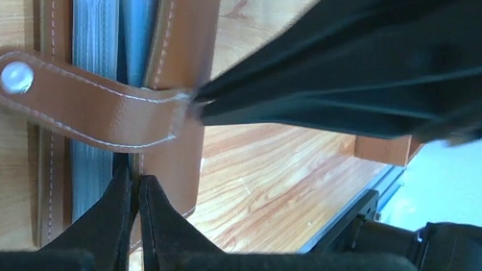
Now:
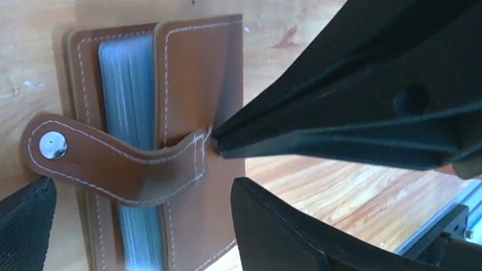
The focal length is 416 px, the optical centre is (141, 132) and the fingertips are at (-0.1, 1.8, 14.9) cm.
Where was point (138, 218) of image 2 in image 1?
[92, 177]
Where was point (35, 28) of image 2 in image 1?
out of view
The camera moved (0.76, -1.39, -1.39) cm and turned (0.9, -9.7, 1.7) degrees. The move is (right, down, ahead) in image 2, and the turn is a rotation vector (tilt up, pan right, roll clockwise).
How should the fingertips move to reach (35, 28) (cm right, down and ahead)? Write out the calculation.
Match in image 1: out of view, so can't triangulate
Depth ≈ 14.2 cm
Right of the camera = (x - centre x) × depth / focal length = (35 - 141) × 14.2 / 416 = -3.6 cm
Down from the camera = (y - centre y) × depth / focal length = (28 - 132) × 14.2 / 416 = -3.5 cm
Offset = (right, down, depth) - fingertips = (-3.6, -3.5, 14.2) - (-0.1, 1.8, 14.9) = (-3.5, -5.3, -0.7) cm
Between the fingers? no
